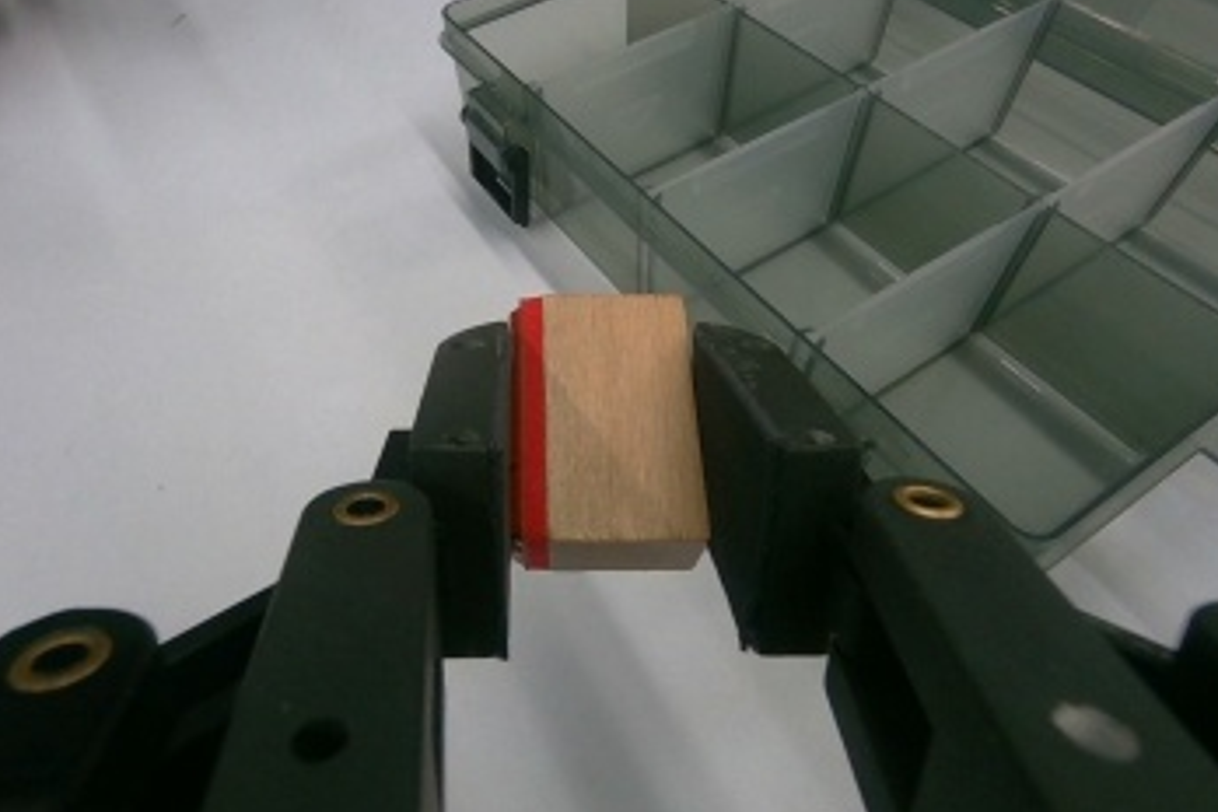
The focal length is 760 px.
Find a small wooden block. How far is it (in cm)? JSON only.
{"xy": [614, 435], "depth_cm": 9.7}
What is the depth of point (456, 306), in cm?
20.3
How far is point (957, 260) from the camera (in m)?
0.145
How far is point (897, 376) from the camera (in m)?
0.175
